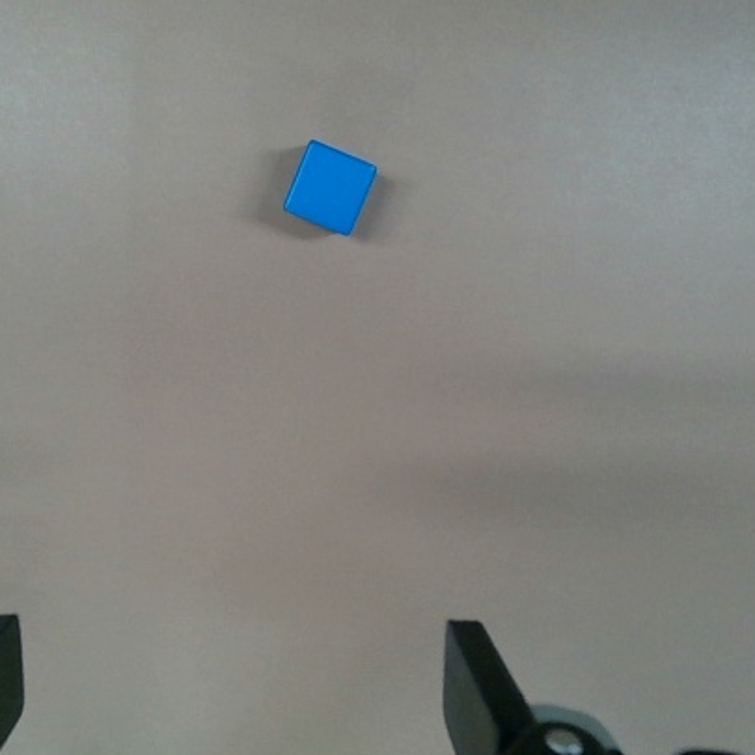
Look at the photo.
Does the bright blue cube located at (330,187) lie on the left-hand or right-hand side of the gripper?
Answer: right
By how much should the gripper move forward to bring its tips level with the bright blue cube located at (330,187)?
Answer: 34.1cm
